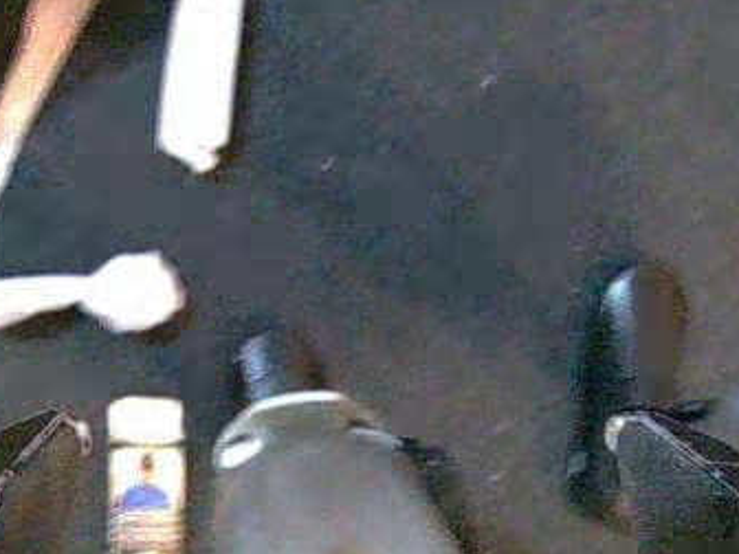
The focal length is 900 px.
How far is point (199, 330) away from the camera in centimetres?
61.5

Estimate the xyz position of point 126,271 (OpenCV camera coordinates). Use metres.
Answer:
(-0.163, -0.005, 0.582)

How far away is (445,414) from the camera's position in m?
0.652

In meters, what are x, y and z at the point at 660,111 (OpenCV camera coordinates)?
(0.213, -0.122, 0.671)

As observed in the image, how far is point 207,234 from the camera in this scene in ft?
2.016

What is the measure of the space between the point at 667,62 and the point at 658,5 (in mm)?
41

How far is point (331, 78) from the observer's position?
0.626 metres

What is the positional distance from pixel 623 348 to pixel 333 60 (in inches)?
11.41

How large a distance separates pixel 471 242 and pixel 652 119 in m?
0.162

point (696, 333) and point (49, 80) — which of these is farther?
point (696, 333)

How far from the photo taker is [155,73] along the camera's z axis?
1.985ft

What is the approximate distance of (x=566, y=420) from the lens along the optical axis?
2.199 feet

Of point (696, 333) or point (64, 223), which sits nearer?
point (64, 223)

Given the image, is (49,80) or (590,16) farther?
(590,16)

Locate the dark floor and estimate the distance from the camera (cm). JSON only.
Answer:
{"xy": [462, 135], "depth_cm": 64.6}

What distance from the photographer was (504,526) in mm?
664

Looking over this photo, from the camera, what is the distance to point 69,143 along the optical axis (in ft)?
1.957

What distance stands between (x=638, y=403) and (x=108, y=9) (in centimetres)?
45.7
